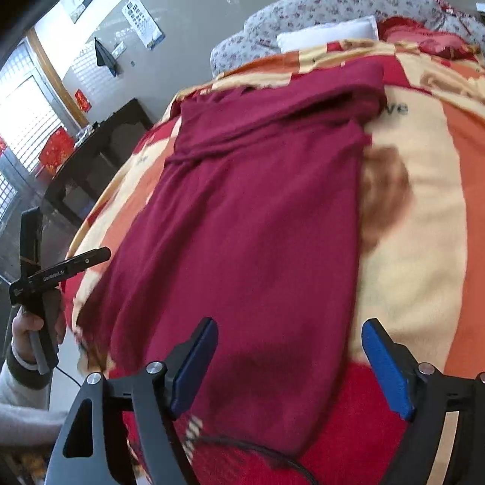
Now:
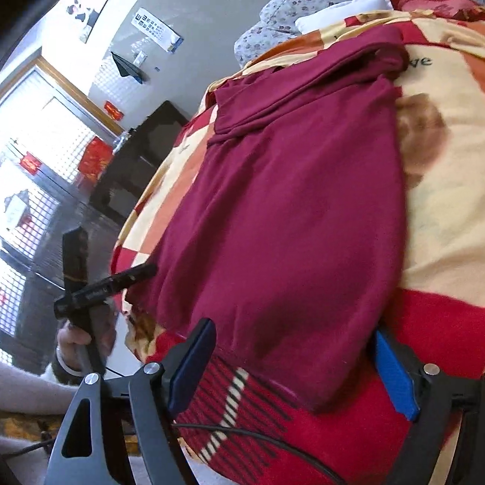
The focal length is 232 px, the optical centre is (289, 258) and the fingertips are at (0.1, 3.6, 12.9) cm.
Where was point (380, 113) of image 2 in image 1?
[345, 165]
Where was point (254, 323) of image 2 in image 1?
[209, 378]
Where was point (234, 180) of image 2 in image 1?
[187, 212]
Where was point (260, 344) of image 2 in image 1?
[212, 400]
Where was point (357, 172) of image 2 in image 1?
[312, 232]
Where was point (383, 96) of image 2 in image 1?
[351, 146]
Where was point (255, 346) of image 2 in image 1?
[208, 401]
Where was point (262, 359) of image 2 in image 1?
[217, 414]
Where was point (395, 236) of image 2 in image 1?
[343, 309]
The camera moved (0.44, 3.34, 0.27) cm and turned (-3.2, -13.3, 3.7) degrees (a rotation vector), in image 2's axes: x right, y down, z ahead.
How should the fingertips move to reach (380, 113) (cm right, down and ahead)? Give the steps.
Match in image 1: (345, 165)
Lens distortion: too large to triangulate
Depth by eye: about 17.2 cm
Right of the camera: about 8.4 cm
Down from the camera: about -13.4 cm
From the fingertips = (right, down, depth) - fingertips = (8.4, -13.4, 17.2) - (0.1, 3.6, 12.9) = (8.3, -17.0, 4.3) cm
Between the fingers? no
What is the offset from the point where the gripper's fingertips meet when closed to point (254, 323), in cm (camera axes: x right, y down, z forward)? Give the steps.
Match in image 1: (209, 378)
Lens distortion: too large to triangulate
Depth by eye: about 14.0 cm
Right of the camera: about -2.2 cm
Down from the camera: about 4.1 cm
From the fingertips = (right, down, depth) - fingertips = (-2.2, 4.1, 14.0) - (0.1, 3.6, 12.9) = (-2.3, 0.5, 1.1) cm
Between the fingers? maybe
